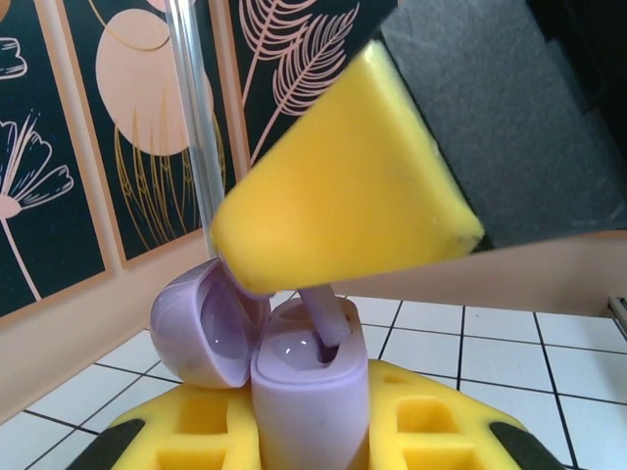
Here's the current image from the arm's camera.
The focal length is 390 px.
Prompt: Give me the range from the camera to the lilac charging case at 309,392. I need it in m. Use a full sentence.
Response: From the lens, the lilac charging case at 309,392 is about 0.057 m away.

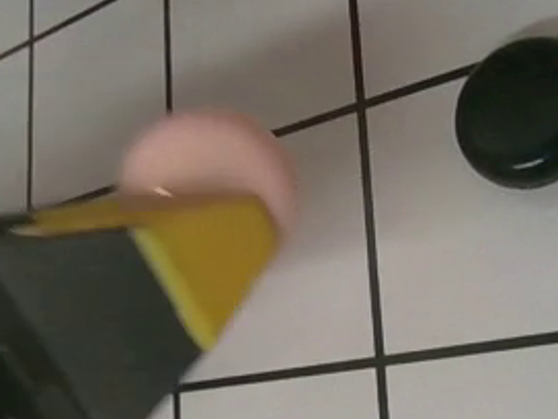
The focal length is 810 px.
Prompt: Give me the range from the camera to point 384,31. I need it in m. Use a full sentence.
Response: From the lens, point 384,31 is about 0.325 m away.

